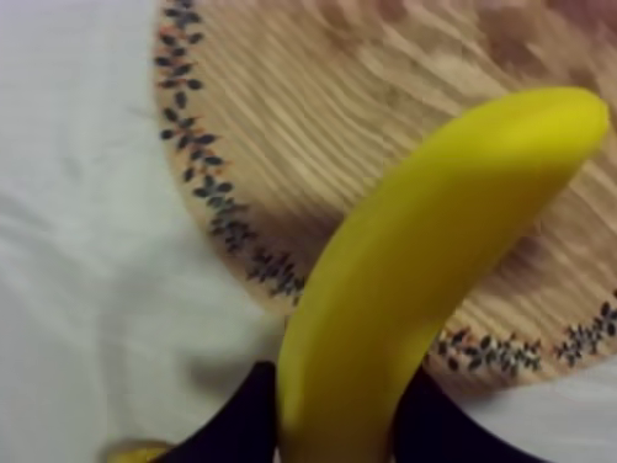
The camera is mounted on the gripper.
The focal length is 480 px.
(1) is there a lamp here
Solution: No
(2) What is the distance between the camera and the point at column 0, row 174?
Solution: 13.1 inches
(3) Which has the lower depth value, the wooden board at column 403, row 74 or the point at column 83, row 291? If something is missing from the image, reply 'N/A'.
Solution: The wooden board at column 403, row 74
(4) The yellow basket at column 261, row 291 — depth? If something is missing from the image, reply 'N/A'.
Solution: N/A
